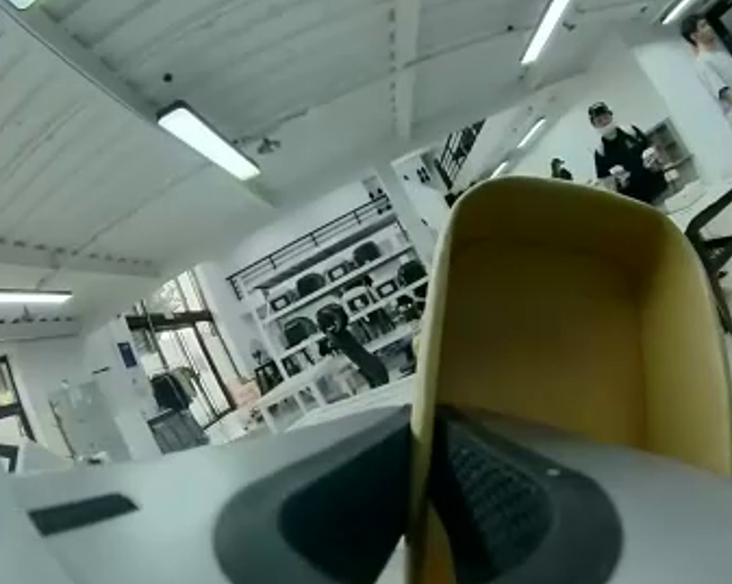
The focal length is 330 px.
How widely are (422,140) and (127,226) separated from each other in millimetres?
3589

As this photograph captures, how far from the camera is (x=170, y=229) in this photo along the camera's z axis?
364.4cm

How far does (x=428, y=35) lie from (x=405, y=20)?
1.800 feet

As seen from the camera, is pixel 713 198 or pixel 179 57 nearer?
pixel 713 198

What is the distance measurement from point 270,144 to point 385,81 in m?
1.346

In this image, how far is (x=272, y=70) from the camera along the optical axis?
2.127 meters

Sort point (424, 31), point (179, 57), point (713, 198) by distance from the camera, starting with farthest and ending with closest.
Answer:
point (424, 31)
point (179, 57)
point (713, 198)

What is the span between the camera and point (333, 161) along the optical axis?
13.294ft

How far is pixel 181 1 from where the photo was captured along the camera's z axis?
1.291m

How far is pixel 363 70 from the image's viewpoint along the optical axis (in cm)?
254.7

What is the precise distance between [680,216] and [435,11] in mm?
2398

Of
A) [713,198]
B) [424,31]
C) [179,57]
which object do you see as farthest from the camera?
[424,31]

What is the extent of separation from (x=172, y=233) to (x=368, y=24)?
3164 mm

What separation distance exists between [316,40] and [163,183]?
188.2 cm

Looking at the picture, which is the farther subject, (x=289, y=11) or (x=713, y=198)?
(x=289, y=11)

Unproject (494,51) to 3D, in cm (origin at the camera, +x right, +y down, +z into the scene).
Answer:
(134.6, -266.8, 284.9)

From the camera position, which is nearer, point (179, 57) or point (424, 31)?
point (179, 57)

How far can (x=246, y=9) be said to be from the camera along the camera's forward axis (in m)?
1.524

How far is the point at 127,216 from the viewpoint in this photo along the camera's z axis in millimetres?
2956

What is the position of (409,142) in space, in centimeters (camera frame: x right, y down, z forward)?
(52.3, -193.7, 394.2)

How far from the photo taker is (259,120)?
8.652 ft

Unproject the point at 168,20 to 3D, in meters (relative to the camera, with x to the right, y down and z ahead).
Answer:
(-1.177, -1.428, 1.369)

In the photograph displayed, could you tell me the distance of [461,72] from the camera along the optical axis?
308.3 cm
